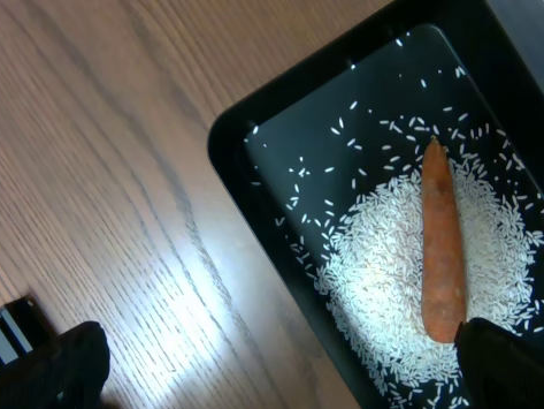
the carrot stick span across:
2.4 cm
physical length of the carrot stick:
12.5 cm
